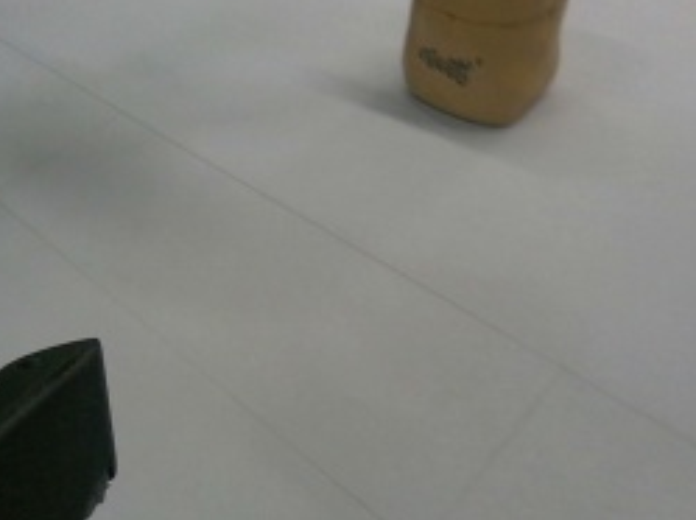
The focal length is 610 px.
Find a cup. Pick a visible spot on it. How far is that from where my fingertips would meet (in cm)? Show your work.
Where the fingertips would meet: at (401, 364), depth ~ 11.2 cm
Cup: at (484, 46), depth ~ 29.3 cm
Forward = object depth - fingertip depth = 29.3 - 11.2 = 18.1 cm
Right of the fingertips ~ 5.5 cm
Down from the fingertips ~ -14.4 cm
Total distance = sqrt(forward**2 + right**2 + down**2) = sqrt(18.1**2 + 5.5**2 + (-14.4)**2) = 23.8 cm
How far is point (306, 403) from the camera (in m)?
0.243
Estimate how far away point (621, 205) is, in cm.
29.0
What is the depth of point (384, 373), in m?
0.248
